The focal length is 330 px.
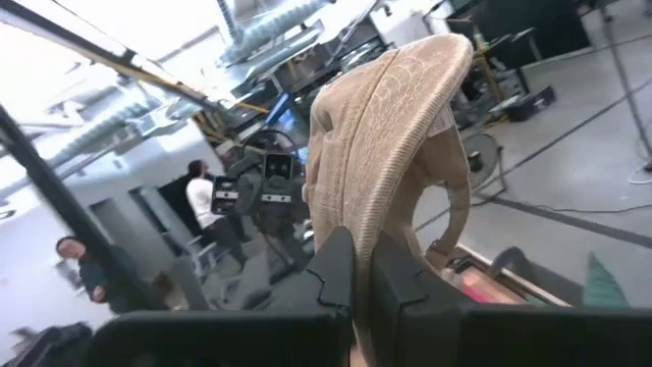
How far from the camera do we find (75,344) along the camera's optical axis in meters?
1.640

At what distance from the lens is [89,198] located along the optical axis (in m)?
4.878

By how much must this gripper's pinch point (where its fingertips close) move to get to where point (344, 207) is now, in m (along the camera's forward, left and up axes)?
(-0.002, 0.003, 0.012)

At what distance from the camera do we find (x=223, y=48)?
4.820m

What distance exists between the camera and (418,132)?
8.9 centimetres

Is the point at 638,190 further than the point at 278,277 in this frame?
Yes

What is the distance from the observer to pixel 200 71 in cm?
489.1

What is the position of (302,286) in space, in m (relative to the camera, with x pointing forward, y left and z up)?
(0.066, 0.004, -0.020)

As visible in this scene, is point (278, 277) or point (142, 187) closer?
point (278, 277)

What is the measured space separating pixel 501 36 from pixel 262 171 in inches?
192.36

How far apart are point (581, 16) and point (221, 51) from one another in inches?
180.55

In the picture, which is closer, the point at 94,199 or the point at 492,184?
the point at 492,184

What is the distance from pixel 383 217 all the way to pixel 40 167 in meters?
0.852

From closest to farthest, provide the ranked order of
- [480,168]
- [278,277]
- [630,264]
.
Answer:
[278,277] < [630,264] < [480,168]

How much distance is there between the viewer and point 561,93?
163.52 inches

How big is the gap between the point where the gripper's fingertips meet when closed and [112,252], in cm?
79.7

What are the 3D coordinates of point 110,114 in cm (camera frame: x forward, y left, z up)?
(426.6, 276.1, 92.9)

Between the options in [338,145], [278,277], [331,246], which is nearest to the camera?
[331,246]

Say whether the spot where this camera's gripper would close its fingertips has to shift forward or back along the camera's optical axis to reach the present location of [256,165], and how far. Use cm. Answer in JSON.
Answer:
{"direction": "forward", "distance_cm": 44.0}

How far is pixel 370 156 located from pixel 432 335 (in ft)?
0.189

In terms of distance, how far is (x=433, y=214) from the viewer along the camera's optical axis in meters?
3.257

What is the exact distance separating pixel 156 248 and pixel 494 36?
5.736m

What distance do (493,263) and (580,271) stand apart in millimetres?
1406

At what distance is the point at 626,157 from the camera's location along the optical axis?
2.372 metres

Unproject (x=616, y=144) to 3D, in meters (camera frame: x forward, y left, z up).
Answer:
(2.576, -2.314, 0.330)

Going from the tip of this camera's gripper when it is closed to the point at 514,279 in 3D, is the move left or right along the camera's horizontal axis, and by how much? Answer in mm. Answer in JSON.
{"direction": "right", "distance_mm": 414}

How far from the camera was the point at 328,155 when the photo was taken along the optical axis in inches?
4.81
